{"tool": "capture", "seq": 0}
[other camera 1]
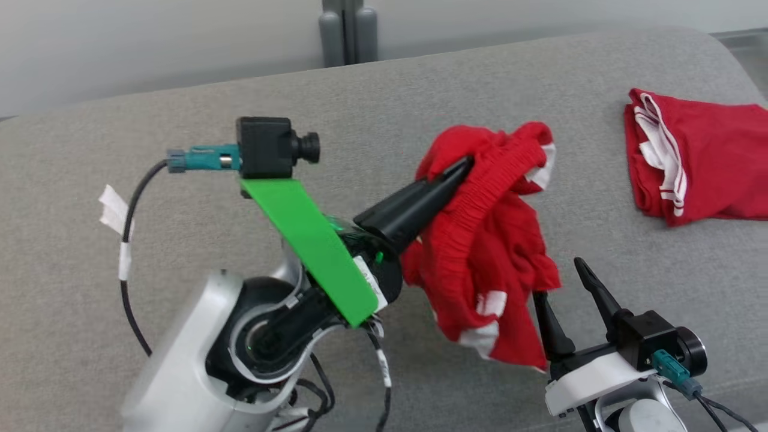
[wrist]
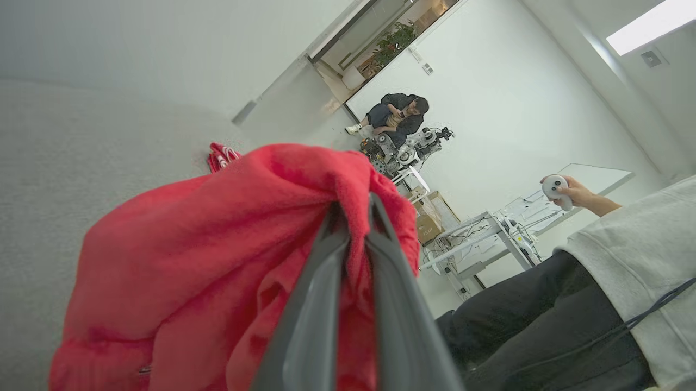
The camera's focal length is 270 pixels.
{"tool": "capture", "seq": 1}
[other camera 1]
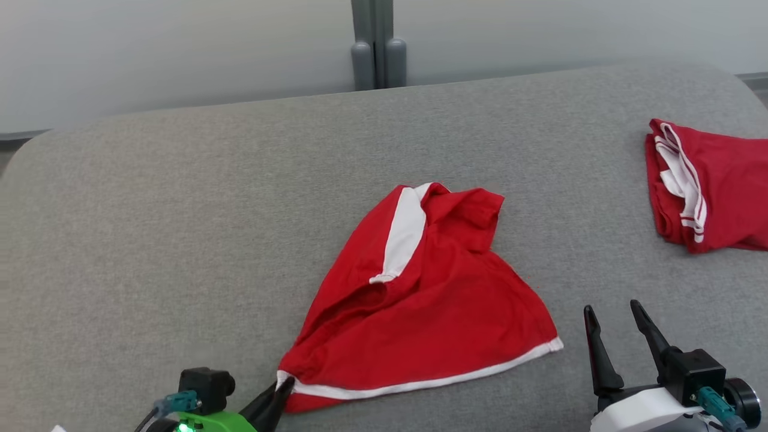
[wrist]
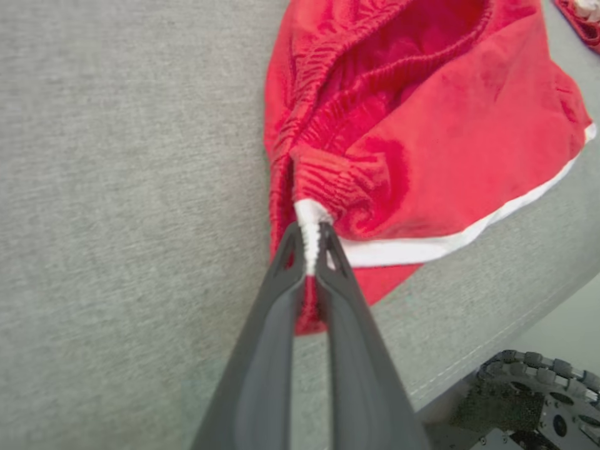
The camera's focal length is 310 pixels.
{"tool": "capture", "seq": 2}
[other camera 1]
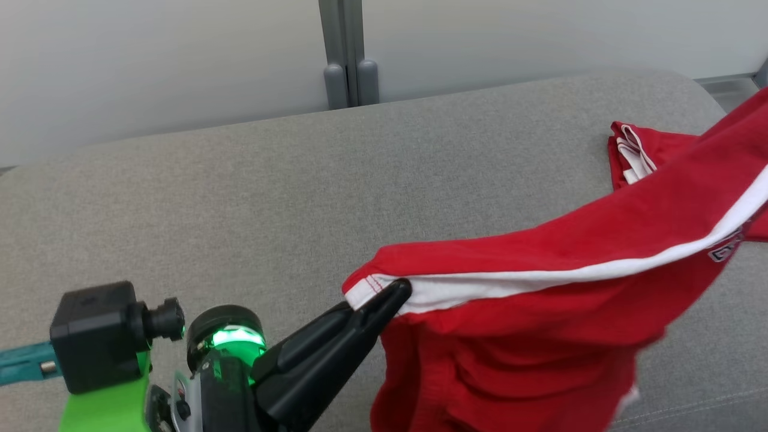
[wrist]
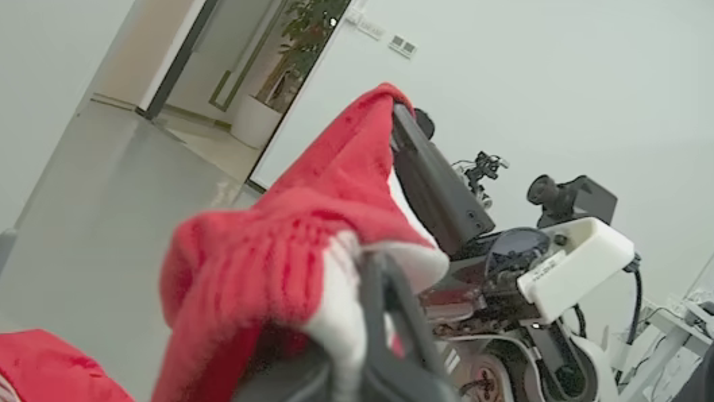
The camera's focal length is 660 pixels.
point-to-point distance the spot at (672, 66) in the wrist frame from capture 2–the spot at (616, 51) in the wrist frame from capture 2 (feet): 1.0
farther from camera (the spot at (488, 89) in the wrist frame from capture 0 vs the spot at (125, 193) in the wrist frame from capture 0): spot at (488, 89) in the wrist frame from capture 0
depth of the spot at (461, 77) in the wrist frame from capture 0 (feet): 10.7
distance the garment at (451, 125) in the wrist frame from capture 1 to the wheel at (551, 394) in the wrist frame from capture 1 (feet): 1.5
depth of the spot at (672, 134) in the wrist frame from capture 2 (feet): 11.7
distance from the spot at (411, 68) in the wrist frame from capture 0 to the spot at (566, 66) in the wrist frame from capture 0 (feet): 5.9
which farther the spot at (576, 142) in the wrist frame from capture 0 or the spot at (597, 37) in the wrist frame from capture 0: spot at (576, 142) in the wrist frame from capture 0
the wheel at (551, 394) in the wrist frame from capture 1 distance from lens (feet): 1.3
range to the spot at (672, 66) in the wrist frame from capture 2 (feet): 11.8
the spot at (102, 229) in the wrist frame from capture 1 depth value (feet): 0.4
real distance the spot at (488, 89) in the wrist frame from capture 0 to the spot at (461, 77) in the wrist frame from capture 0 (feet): 1.2
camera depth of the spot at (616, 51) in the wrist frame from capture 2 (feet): 12.0
